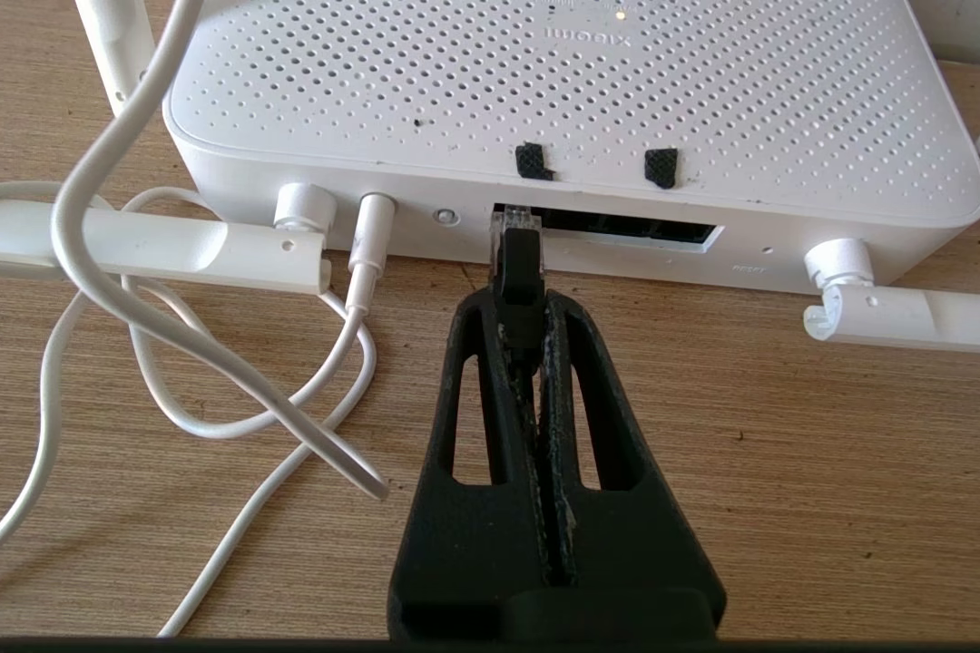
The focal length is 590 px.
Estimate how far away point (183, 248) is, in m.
0.13
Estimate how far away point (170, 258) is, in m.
0.13
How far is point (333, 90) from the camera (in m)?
0.14
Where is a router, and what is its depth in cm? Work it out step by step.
Location: (716, 134)
Endpoints: (177, 146), (975, 146)
Size in pixels = 975 - 177 = 798 px
True size ≈ 19.6 cm
Depth = focal length * true size / size in pixels = 590 * 19.6 / 798 = 14.5 cm
